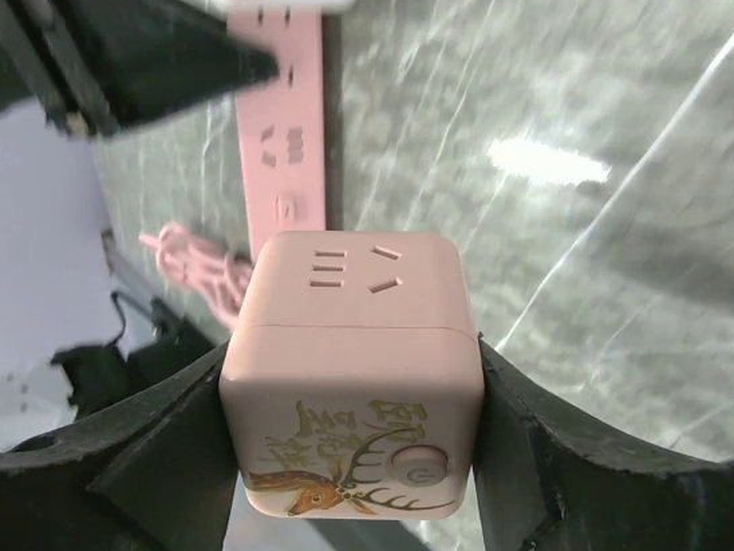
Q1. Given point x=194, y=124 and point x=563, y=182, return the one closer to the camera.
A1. Point x=563, y=182.

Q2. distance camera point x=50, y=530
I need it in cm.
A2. 5.9 cm.

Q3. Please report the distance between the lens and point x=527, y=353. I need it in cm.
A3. 23.8 cm.

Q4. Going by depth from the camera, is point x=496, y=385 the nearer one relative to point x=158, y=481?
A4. No.

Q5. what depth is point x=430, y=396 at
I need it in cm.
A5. 10.6 cm.

